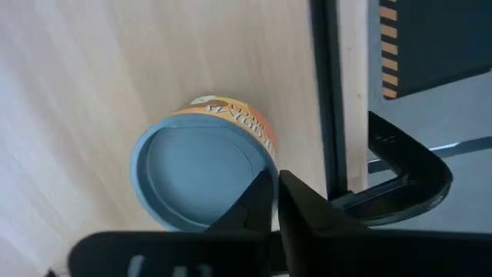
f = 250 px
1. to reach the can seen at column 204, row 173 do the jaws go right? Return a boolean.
False
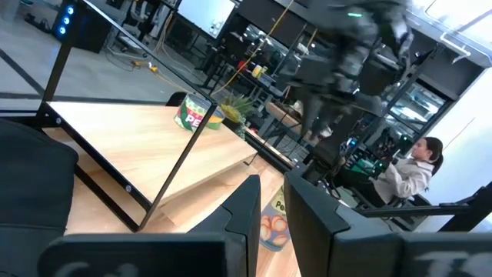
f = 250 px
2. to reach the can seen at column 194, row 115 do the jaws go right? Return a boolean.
False
